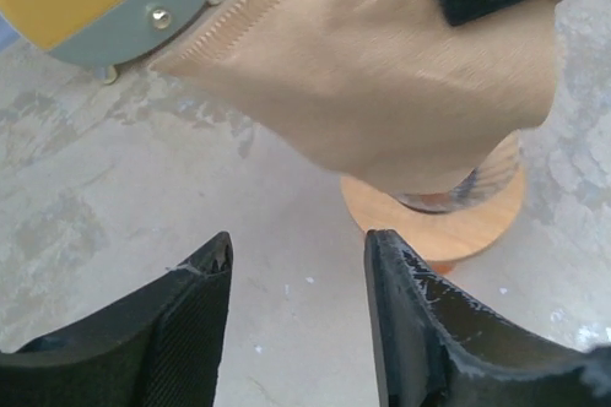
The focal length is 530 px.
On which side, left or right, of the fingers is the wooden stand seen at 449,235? right
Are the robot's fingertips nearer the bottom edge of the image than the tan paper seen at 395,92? yep
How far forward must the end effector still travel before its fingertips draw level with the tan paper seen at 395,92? 28 millimeters
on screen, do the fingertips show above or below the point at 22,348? above
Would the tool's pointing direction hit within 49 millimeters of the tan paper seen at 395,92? yep
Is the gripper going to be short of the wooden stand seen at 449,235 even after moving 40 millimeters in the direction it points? yep
